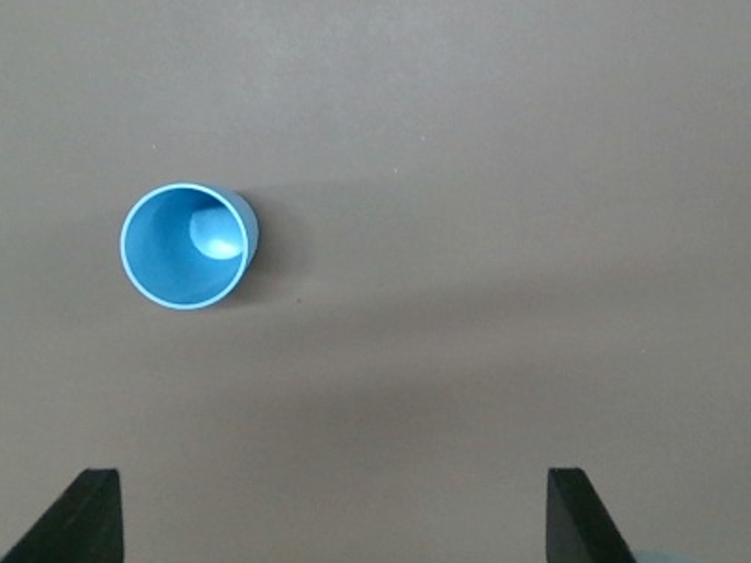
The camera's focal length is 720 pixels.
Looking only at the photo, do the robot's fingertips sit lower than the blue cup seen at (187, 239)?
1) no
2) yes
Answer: 2
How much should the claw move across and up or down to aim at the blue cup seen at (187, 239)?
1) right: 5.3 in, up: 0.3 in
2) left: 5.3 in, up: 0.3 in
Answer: 2
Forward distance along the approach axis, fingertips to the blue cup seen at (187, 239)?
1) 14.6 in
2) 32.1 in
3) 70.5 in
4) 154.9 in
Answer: 1
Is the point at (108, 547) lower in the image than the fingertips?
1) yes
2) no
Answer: 1
